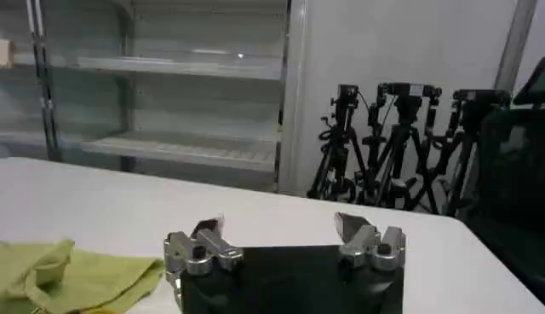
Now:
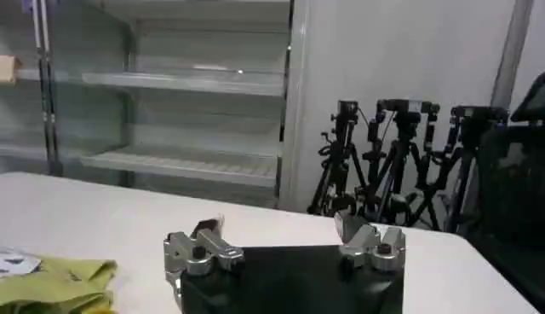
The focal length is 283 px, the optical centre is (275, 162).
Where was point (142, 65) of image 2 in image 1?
[139, 49]
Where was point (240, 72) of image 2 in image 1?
[239, 55]
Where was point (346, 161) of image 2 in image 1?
[345, 146]
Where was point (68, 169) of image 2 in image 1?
[67, 154]
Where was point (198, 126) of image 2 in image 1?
[198, 111]
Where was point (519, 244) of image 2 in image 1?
[516, 228]
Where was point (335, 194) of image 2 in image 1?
[334, 179]
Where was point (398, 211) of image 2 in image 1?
[397, 196]
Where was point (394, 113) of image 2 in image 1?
[395, 96]
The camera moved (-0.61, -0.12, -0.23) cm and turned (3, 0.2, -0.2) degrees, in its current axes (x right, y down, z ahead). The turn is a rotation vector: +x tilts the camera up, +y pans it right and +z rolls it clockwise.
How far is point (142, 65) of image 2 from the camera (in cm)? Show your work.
Match in image 1: (139, 49)
Lens distortion: small
With the camera's turn undone = (139, 49) rotated by (-3, -0.2, 0.2) degrees = (141, 65)
Disparity in x = 141 − 142 = -1 px, too small to triangulate
Depth by eye ≈ 156.0 cm
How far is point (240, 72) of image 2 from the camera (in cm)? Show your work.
Match in image 1: (239, 55)
Lens distortion: small
With the camera's turn undone = (239, 55) rotated by (-3, -0.2, 0.2) degrees = (239, 71)
Disparity in x = 239 − 240 = -1 px, too small to triangulate
Depth by eye ≈ 149.5 cm
